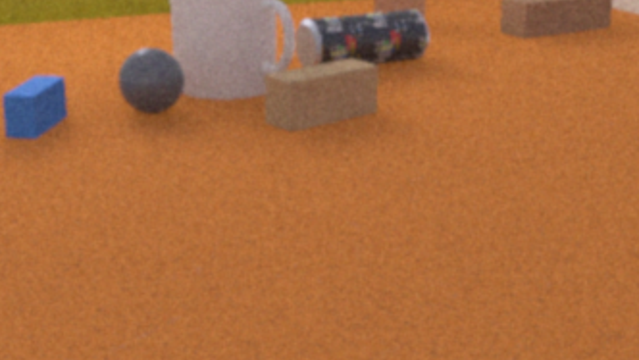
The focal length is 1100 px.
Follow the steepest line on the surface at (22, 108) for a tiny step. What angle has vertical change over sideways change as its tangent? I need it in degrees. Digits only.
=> 90
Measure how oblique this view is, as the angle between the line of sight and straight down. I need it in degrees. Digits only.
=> 71
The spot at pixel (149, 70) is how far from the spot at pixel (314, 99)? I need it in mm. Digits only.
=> 142
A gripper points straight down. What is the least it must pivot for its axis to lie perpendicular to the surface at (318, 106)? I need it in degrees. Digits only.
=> 90
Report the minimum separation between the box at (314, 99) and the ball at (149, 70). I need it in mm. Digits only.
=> 77
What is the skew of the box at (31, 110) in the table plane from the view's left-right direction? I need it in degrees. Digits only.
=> 81
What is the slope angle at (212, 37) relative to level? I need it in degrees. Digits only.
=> 89
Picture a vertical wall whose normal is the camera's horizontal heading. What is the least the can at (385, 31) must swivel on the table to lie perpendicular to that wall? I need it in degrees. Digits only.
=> 62
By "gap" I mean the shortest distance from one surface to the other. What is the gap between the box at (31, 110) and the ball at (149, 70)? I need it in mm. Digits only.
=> 44
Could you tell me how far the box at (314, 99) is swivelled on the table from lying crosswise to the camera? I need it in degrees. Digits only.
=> 40
